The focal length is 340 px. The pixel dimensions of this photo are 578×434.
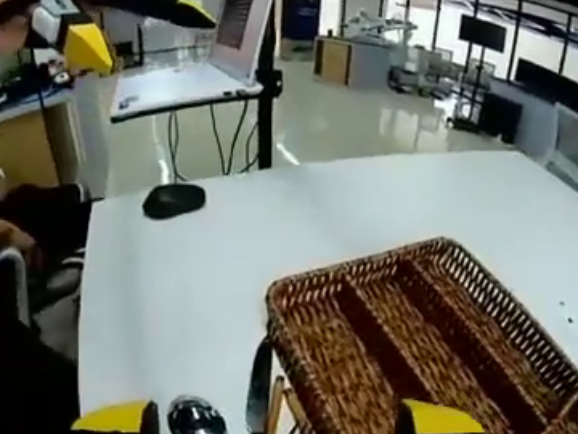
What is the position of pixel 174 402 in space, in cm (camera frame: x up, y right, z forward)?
(-16.1, -10.1, 25.4)

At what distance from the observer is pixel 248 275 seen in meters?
0.402

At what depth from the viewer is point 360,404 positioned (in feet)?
0.859

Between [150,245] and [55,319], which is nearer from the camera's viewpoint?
[150,245]

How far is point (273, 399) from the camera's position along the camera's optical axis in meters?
0.265

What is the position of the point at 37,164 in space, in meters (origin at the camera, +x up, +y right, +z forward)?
(0.352, -1.452, 1.578)

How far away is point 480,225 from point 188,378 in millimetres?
515

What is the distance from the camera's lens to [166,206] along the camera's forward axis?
48.9 cm

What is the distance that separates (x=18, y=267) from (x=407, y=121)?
4.063 m

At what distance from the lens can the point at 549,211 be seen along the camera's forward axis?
60.9 cm

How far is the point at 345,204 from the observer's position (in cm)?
55.2

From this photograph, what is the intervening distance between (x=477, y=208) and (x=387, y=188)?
18.2cm

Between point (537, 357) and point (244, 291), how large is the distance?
1.149 ft

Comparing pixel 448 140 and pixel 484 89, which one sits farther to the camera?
pixel 484 89

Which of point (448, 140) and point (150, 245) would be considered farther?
point (448, 140)

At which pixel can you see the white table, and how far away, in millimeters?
[158,298], 361 millimeters

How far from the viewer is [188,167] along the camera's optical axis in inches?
97.64

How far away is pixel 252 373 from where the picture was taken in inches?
11.28
